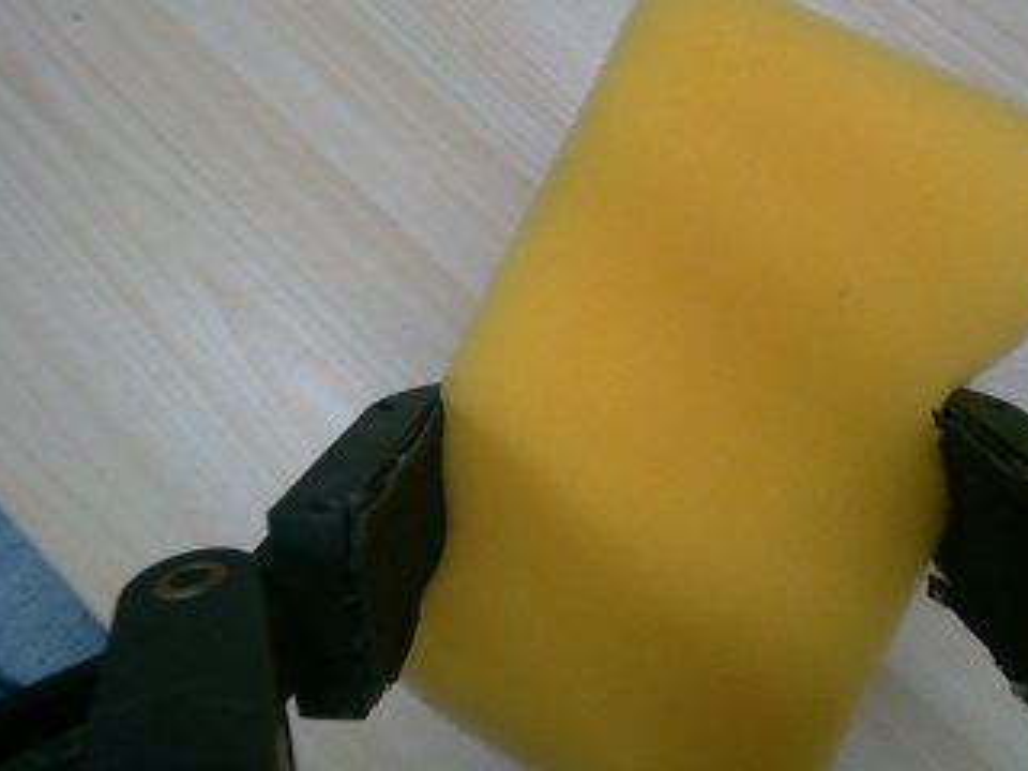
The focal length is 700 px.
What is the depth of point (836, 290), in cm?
8.9
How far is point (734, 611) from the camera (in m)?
0.090
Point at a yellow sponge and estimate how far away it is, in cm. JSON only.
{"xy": [811, 229], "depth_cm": 8.9}
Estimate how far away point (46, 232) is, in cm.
16.6
